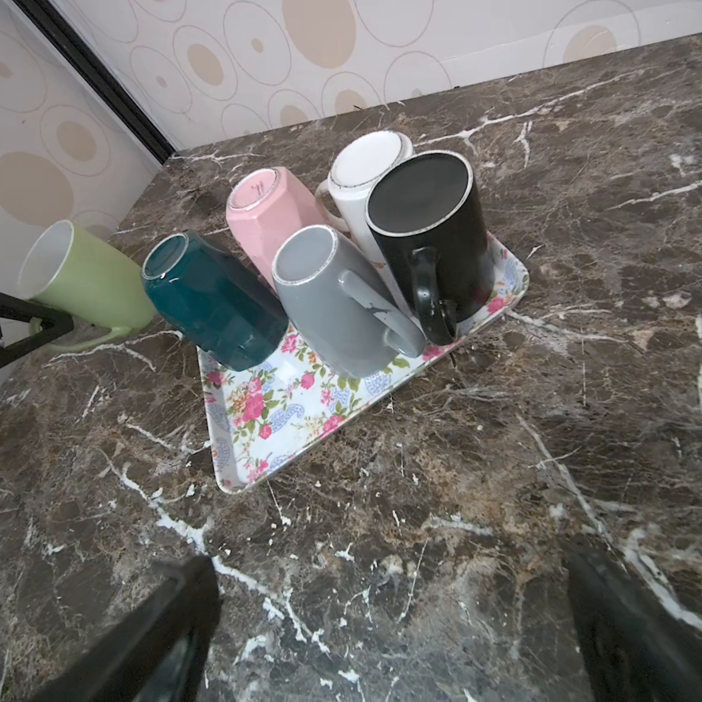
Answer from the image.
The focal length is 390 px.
Q: In a mirror-image copy of this photo, is the teal mug @ [212, 297] to the right or left of the green mug @ [90, 285]?
A: Left
Q: In the camera image, which way should you not move to go from the green mug @ [90, 285] toward the pink mug @ [267, 212], left or right?
A: Left
Q: Which side edge of the image, left or right, would the teal mug @ [212, 297] reach if pushed sideways along the longest route out?
A: Right
Q: Which way should the floral tray @ [237, 480] slide to get closer to the centre of the photo, right or left?
A: Right
